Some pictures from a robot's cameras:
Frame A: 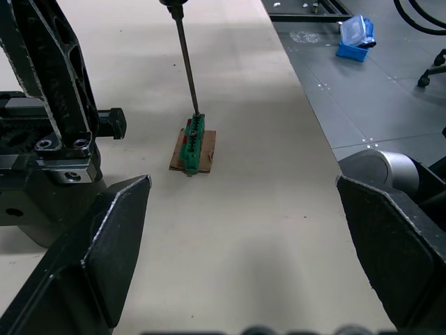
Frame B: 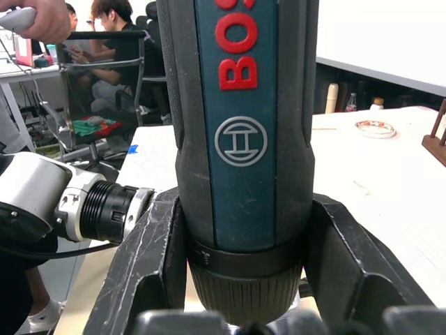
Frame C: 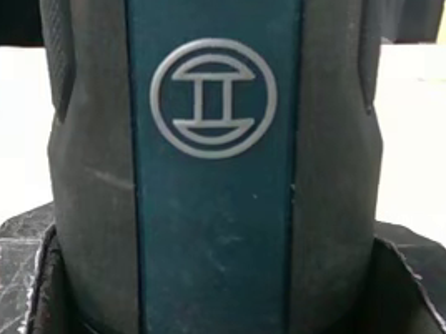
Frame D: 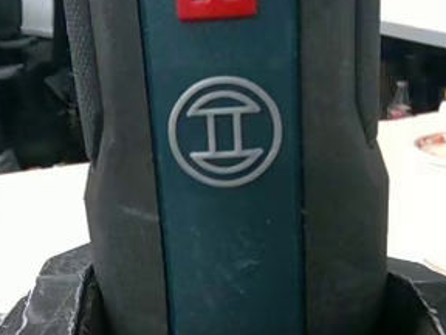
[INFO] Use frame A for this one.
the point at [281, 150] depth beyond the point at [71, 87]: 10 cm.
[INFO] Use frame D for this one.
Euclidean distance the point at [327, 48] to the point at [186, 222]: 2 cm.
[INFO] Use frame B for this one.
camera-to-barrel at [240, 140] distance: 6 cm.
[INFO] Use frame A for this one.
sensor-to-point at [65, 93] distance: 9 cm.
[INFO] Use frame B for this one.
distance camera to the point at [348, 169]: 49 cm.
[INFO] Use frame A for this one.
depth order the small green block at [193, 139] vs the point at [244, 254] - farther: The small green block at [193, 139].
